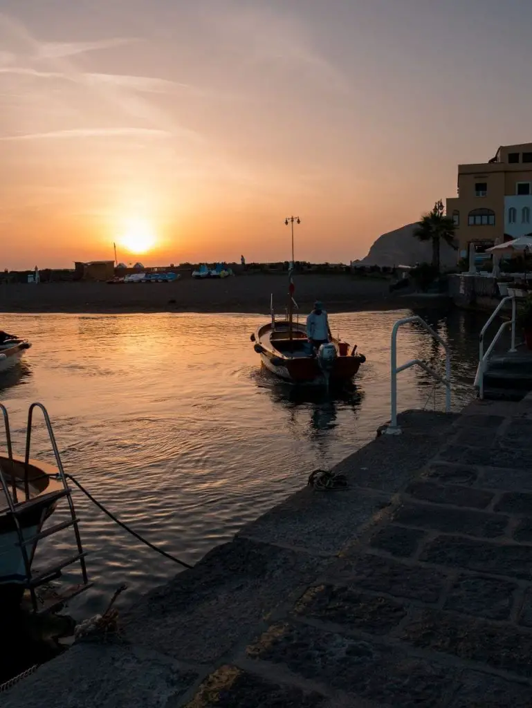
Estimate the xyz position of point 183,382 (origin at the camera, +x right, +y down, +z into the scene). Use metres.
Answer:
(-2.81, 0.96, 21.69)

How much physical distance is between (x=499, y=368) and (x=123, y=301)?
5328 cm

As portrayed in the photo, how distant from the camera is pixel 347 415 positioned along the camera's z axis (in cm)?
1641

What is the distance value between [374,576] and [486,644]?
843 mm

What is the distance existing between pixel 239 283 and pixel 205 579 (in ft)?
215

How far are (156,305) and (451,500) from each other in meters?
52.1

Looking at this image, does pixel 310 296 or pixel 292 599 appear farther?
pixel 310 296

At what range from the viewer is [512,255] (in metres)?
51.2

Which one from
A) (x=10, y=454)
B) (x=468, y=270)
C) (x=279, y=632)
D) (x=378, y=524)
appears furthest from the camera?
(x=468, y=270)

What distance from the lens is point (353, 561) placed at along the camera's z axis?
416 centimetres

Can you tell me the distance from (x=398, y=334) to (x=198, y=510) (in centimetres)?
2673

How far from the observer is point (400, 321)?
8086 mm

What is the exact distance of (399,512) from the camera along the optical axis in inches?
191

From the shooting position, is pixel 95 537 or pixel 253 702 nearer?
pixel 253 702

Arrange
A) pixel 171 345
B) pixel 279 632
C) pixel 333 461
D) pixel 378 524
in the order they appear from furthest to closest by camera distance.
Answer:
pixel 171 345, pixel 333 461, pixel 378 524, pixel 279 632

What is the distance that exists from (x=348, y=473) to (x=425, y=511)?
133 cm

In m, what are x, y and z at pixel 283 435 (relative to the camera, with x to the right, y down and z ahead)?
(0.39, 1.85, 14.41)

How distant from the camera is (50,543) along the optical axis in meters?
8.52

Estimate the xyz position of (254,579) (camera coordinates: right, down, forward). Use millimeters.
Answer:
(-80, 1532, 4305)

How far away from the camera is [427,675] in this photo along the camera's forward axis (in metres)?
3.00

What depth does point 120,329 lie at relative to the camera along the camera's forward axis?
135 feet

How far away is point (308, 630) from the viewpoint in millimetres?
3414

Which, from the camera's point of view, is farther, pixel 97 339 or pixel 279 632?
pixel 97 339
